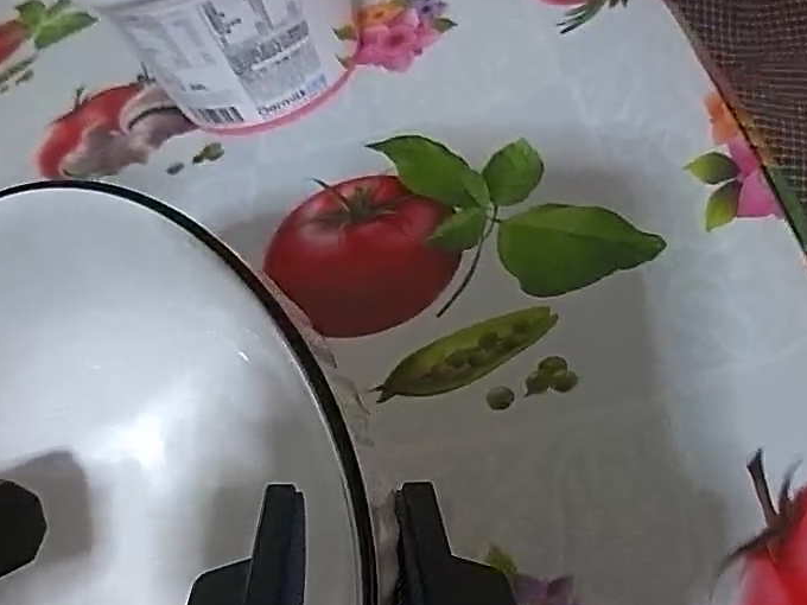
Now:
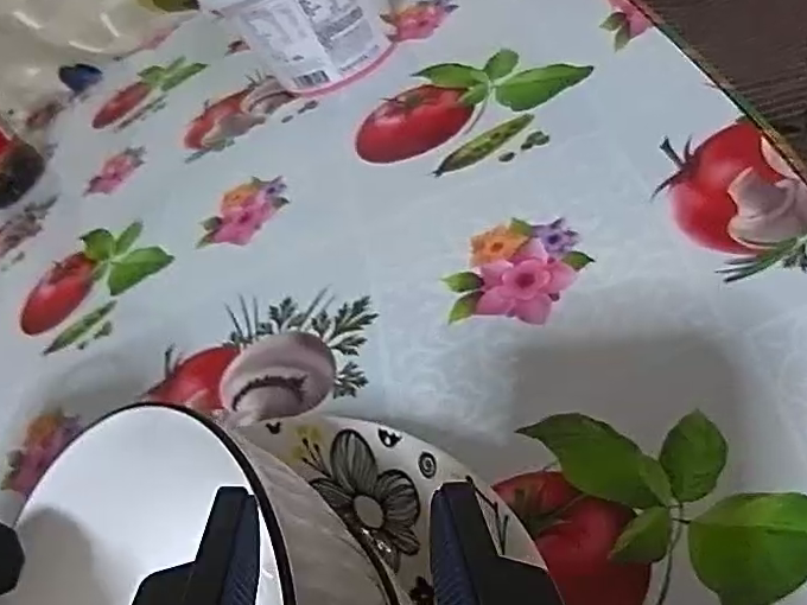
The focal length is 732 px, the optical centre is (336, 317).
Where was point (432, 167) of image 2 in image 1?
[379, 374]
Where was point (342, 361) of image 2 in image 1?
out of view
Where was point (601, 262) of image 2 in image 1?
out of view
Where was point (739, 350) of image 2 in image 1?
out of view
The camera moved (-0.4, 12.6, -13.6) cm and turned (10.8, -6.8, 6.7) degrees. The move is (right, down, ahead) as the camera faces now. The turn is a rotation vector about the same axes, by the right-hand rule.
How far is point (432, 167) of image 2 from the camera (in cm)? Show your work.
Match in image 1: (379, 374)
Lens distortion: small
Without the rotation = (379, 374) rotated by (-10.8, 6.8, -6.7) degrees = (485, 507)
Shift in y = 507 - 167 = 340 px
Pixels from centre = 507 - 317 = 190 px
Depth = (focal length · move down - pixels from centre · move ahead) / shift = (732 · 12.6 - 190 · (-13.6)) / 340 = (9223.2 - (-2584)) / 340 = 11807.2 / 340 = 34.7 cm
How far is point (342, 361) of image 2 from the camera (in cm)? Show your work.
Match in image 1: out of view, so can't triangulate
Estimated depth ≈ 29.2 cm
